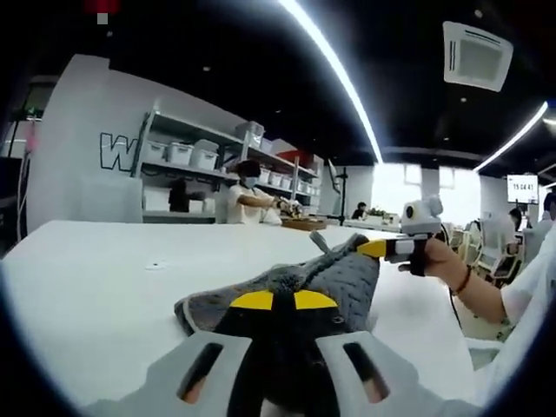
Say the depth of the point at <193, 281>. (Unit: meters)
about 0.224 m

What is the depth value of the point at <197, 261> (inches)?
about 11.1 in

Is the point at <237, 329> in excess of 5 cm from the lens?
yes

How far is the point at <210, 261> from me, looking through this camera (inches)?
about 11.8 in

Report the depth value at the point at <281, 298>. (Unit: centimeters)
about 9.9 cm

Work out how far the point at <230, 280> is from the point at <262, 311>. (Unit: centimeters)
about 19.7 cm

